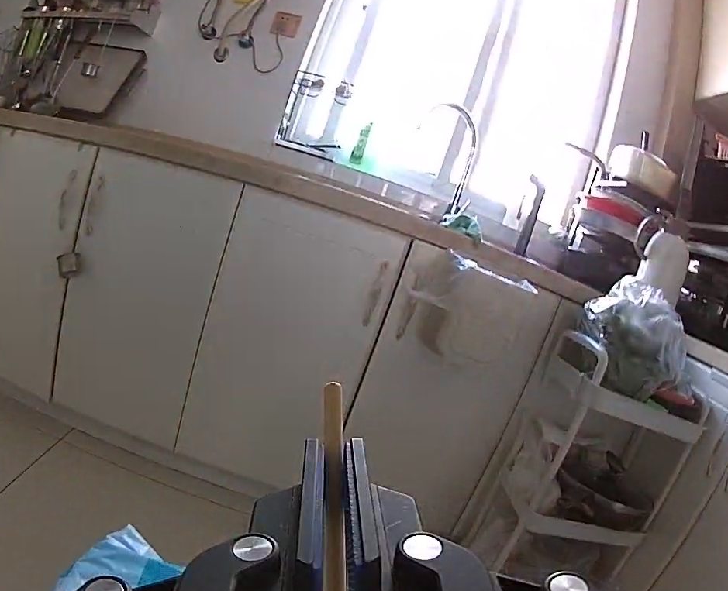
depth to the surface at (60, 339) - 98.8 cm
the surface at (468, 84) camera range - 151.0 cm
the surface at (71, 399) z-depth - 102.2 cm
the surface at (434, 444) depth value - 104.6 cm
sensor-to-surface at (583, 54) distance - 150.8 cm
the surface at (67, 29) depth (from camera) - 119.8 cm
